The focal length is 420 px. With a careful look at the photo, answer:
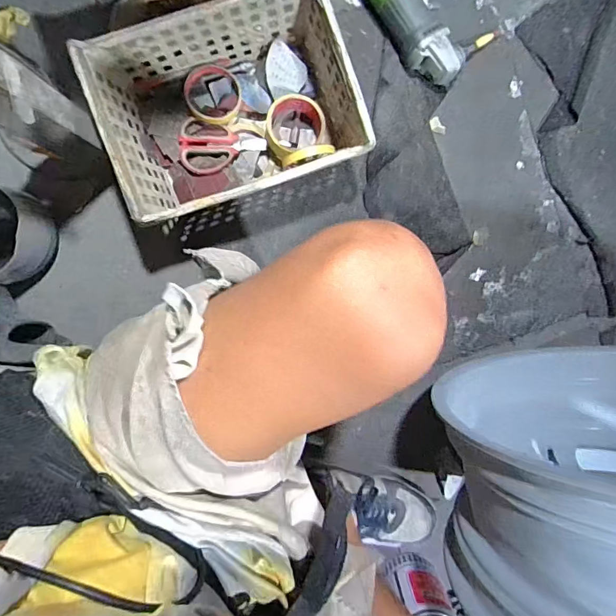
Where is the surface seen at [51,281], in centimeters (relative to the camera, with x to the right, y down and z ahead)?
(-40.7, -4.6, 70.1)

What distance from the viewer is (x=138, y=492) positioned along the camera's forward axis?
32.6 cm

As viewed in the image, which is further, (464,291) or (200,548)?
(464,291)

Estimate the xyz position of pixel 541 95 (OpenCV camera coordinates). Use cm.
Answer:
(37.2, -34.0, 62.5)

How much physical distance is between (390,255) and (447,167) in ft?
1.67

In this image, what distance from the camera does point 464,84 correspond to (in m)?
0.63

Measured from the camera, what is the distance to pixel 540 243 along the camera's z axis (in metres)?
0.65

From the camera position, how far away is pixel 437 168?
0.65m

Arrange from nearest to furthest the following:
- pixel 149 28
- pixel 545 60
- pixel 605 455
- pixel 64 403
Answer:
1. pixel 64 403
2. pixel 149 28
3. pixel 545 60
4. pixel 605 455

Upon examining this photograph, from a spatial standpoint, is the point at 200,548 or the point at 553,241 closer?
the point at 200,548

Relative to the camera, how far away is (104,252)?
0.70 meters

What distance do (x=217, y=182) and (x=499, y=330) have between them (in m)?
0.50

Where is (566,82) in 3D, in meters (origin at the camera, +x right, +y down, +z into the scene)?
(0.406, -0.356, 0.613)

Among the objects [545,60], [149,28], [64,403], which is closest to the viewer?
[64,403]

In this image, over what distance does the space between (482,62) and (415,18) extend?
13.2 cm

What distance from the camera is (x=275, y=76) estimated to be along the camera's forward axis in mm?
624

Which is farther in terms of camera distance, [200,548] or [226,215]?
[226,215]

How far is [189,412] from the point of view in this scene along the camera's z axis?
10.53 inches

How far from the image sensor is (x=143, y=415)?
0.29 metres

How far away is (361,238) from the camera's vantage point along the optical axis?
0.741 ft

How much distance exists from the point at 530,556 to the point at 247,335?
367 millimetres

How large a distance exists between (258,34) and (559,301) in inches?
24.46

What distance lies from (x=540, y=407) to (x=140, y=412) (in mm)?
613
